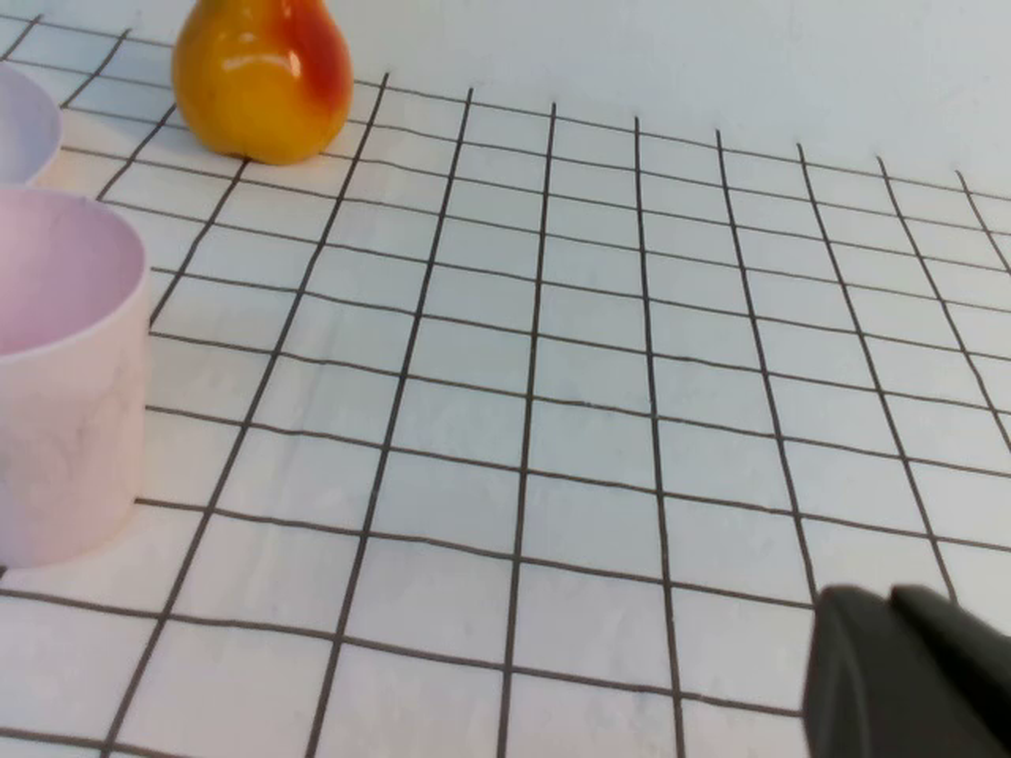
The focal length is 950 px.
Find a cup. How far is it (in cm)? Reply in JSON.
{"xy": [56, 395], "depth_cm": 23.6}
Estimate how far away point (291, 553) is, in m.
0.29
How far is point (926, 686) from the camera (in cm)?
8.9
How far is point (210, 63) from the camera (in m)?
0.41
